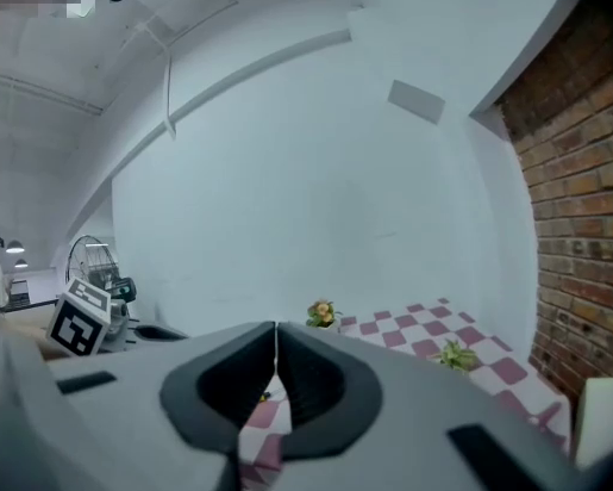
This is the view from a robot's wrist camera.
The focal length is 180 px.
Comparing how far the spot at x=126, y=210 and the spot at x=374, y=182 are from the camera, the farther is the spot at x=126, y=210.
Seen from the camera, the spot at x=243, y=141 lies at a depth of 30.4 in.
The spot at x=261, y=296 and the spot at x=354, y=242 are 18.8 in apart.
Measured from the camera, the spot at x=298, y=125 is 28.0 in away.
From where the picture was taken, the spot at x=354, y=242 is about 27.6 in away.
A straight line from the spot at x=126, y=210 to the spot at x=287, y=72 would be 61.2 in long.
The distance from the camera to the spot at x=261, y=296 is 31.7 in.
